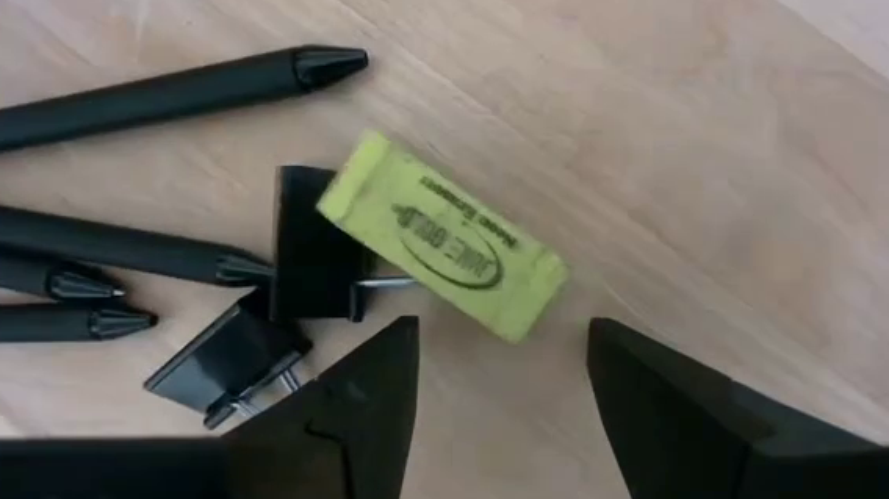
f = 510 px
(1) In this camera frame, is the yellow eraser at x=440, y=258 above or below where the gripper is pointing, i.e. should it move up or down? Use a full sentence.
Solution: The gripper, to aim squarely at the yellow eraser at x=440, y=258, must move in the image up.
